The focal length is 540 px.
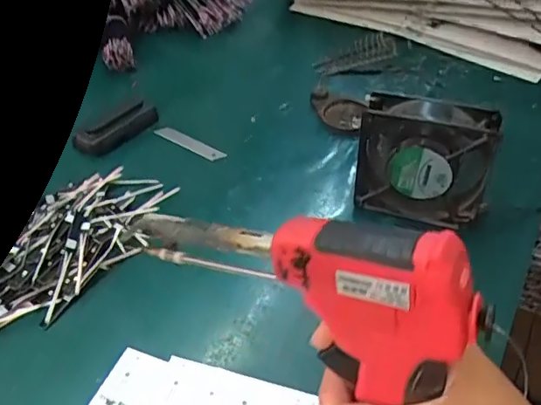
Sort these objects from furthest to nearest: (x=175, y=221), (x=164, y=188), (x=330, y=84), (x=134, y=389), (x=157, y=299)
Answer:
(x=330, y=84) → (x=164, y=188) → (x=157, y=299) → (x=134, y=389) → (x=175, y=221)

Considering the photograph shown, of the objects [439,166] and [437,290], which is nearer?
[437,290]

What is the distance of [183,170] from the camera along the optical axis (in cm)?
58.0

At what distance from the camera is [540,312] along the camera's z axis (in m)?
0.929

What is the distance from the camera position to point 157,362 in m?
0.431

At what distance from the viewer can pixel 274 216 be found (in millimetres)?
576

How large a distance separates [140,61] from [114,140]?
229mm

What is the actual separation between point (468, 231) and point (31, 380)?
1.386 ft

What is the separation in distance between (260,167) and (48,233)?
9.16 inches

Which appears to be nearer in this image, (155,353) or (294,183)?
(155,353)

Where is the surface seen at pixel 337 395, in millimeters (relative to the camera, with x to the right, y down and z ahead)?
(32, 93, 258)

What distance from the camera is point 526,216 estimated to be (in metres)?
0.529

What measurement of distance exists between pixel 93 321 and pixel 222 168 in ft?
0.742

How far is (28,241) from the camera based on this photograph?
498mm

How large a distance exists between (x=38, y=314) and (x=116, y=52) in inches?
16.36

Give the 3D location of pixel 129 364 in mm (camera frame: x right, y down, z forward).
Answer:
(-113, 131, 433)

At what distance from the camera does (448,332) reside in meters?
0.217

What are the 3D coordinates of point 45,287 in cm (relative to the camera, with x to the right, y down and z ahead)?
(-20.0, 7.6, 47.6)

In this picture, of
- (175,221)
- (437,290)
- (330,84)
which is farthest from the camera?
(330,84)

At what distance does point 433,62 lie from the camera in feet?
2.489

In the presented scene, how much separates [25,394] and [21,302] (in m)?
0.084

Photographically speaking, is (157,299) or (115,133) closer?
(157,299)

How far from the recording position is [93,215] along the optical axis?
532mm
